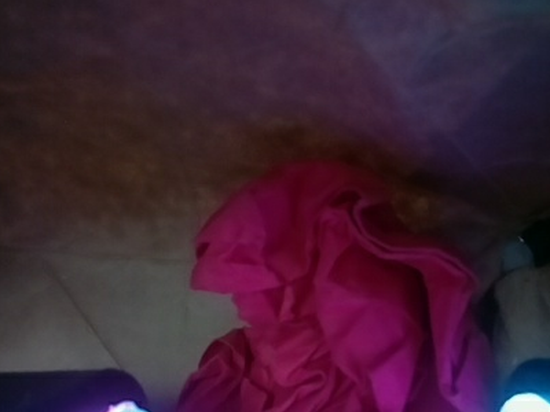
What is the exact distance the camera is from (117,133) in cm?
9.6

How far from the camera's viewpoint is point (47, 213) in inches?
4.38

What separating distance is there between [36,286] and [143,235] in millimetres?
29

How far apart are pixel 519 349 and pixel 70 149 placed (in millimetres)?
105

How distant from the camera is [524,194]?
0.079 metres

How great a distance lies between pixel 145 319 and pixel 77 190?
0.034 metres

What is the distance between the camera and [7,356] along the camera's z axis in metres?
0.107

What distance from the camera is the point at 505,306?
0.296 ft

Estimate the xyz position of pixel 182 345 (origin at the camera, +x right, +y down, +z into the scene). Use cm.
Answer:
(-2.2, 3.3, 10.7)

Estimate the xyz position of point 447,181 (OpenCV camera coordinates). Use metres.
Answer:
(0.033, -0.005, 0.084)

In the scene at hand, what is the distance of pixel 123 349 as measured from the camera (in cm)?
10.8

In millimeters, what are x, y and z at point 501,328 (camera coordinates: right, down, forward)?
(49, 26, 91)

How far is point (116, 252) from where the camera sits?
4.56 inches

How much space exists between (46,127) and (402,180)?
2.83 inches

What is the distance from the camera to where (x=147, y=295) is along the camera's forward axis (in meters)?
0.113

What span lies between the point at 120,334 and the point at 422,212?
7.6 cm

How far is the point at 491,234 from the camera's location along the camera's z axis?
8.8 centimetres

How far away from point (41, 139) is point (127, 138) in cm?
1.8
